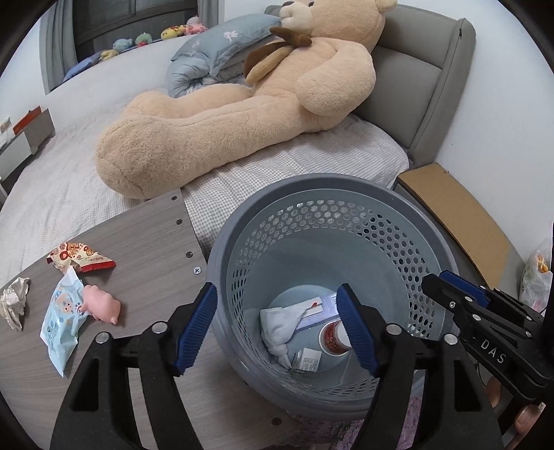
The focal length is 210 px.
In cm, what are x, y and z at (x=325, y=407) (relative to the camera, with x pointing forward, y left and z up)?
(10.5, -3.3, -11.9)

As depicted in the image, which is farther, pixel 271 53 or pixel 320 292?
pixel 271 53

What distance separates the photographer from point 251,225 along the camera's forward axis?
0.229 metres

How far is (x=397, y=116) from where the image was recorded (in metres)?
0.609

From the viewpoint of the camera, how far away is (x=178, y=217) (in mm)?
238

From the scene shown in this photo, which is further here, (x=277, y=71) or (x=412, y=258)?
(x=277, y=71)

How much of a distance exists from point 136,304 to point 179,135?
31.6cm

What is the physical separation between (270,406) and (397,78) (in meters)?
0.905

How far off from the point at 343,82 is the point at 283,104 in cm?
16.6

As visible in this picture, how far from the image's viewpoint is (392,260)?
0.276 m

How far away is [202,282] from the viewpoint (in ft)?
0.621

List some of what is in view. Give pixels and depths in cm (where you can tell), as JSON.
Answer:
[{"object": "flat box", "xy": [315, 312], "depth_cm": 36.3}, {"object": "big teddy bear", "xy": [225, 114], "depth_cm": 40.8}, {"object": "grey perforated trash bin", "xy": [429, 242], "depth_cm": 21.0}, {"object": "crumpled paper", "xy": [16, 305]}, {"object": "pink pig toy", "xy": [102, 306], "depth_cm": 13.4}, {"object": "pale blue wrapper", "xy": [62, 318]}]

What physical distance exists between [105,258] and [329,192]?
28.8 cm

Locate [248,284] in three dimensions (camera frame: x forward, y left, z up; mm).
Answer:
(268, 37, -69)

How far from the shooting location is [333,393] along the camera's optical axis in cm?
15.1

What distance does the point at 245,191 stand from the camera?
1.390 ft

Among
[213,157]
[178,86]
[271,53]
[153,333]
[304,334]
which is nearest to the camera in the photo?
[153,333]

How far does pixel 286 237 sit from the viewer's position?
0.302 meters
